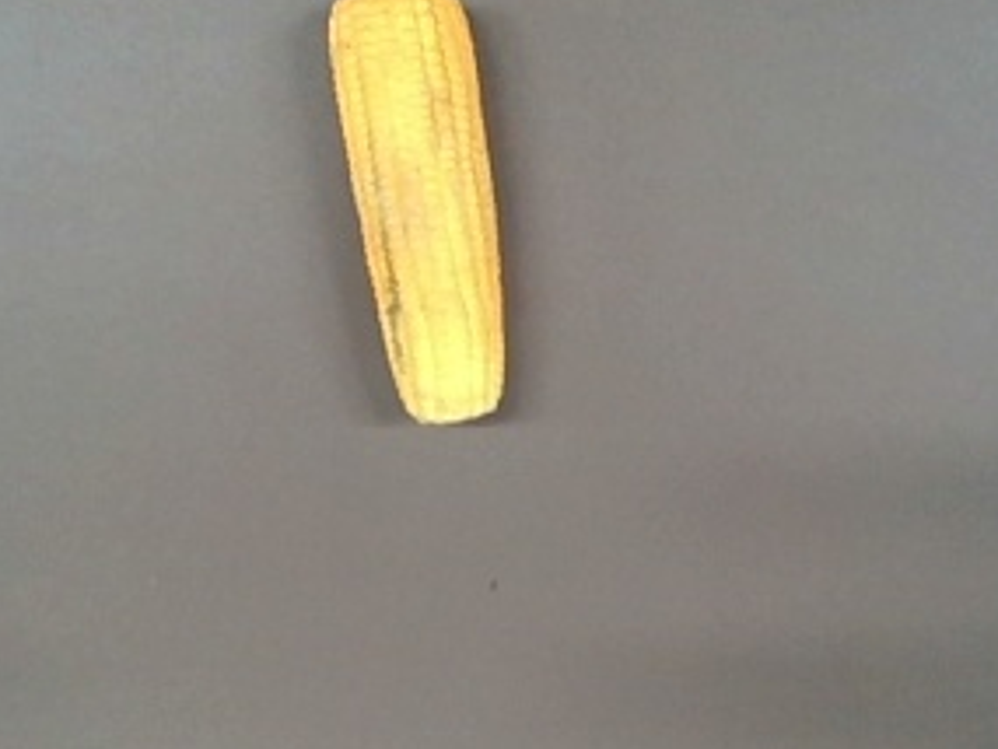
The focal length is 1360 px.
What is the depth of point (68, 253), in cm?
51.3
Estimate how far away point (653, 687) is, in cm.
54.9
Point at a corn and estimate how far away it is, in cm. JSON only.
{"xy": [400, 54], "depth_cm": 45.6}
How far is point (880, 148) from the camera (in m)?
0.508
